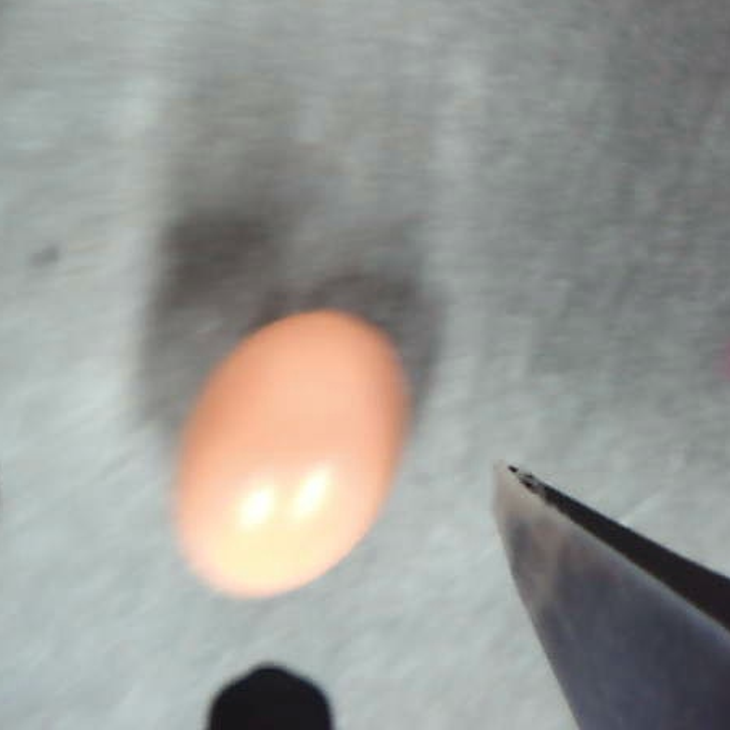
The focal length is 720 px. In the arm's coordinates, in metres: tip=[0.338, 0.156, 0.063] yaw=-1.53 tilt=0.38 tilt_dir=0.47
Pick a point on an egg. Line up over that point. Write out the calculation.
Egg: at (290, 448)
Where the gripper would land: (277, 497)
Error right in the picture ≈ 0.002 m
Error up in the picture ≈ 0.009 m
Picture right, in the arm's axes = (cos(yaw), sin(yaw)) = (cos(-1.53), sin(-1.53)) = (0.041, -0.999)
Picture up, in the arm's axes = (-sin(yaw), cos(yaw)) = (0.999, 0.041)
Move = error right · picture right + error up · picture up = 0.002 · (0.041, -0.999) + 0.009 · (0.999, 0.041) = (0.009, -0.002) m
New position = tip + move = (0.338, 0.156) + (0.009, -0.002) = (0.347, 0.154) m
Distance to move = √(0.009² + (-0.002)²) = 0.009 m
Lined up to begin with (within 0.02 m)? 0.009 < 0.02, so yes
